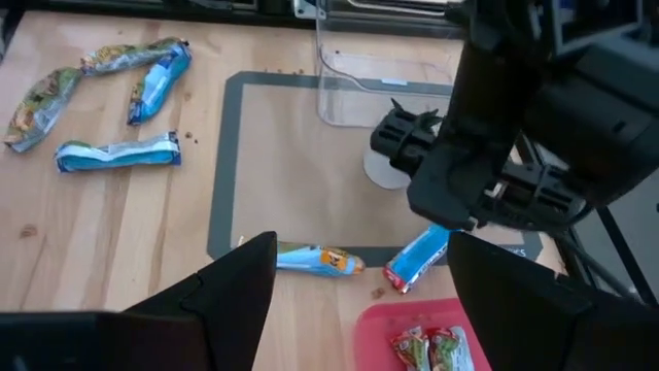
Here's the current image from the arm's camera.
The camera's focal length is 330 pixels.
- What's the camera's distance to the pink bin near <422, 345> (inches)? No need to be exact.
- approximately 13 in
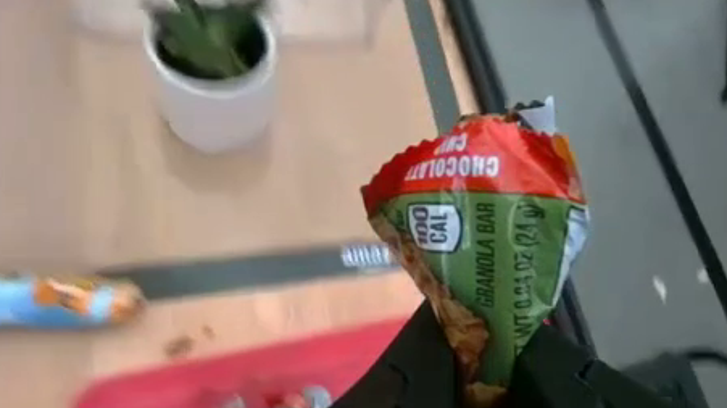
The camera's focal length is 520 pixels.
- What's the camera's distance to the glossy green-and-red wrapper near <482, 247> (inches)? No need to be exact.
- approximately 3 in
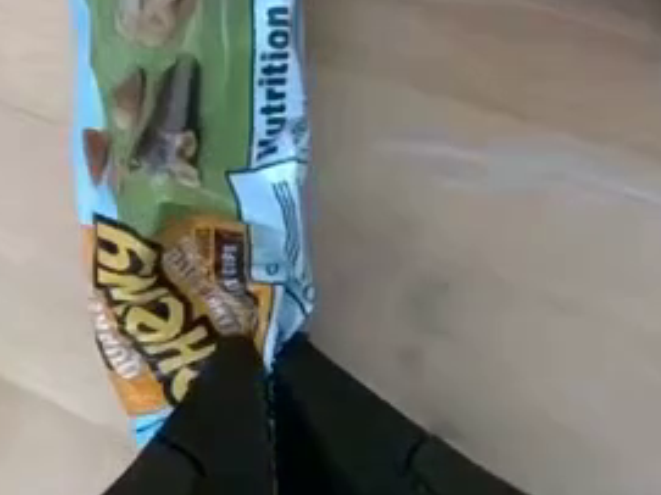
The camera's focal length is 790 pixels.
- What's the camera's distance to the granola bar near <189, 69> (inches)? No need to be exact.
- approximately 4 in
